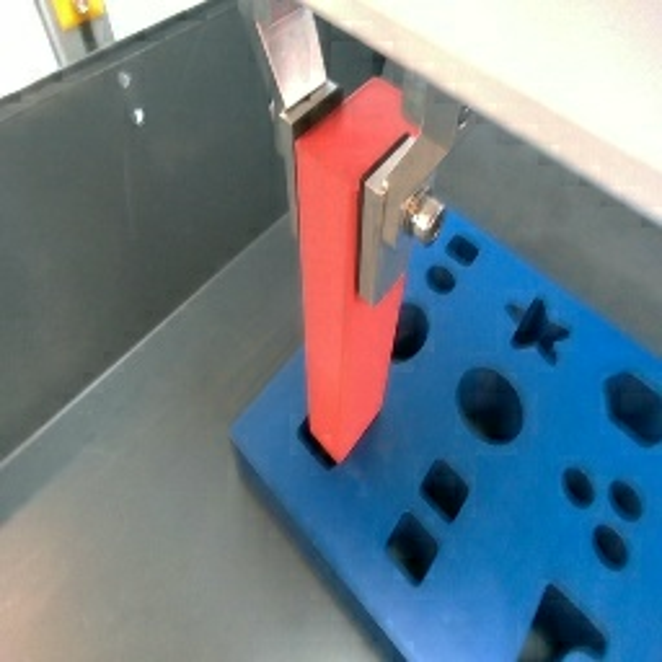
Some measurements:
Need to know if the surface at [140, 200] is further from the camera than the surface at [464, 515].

Yes.

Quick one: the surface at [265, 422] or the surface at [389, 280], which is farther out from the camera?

The surface at [265, 422].

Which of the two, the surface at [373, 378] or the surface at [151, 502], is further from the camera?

The surface at [151, 502].

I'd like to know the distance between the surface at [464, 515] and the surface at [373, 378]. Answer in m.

0.082m.

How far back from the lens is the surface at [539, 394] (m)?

0.262m.

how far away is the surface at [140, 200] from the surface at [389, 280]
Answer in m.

0.229m.

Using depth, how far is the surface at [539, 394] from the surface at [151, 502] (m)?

0.263m.

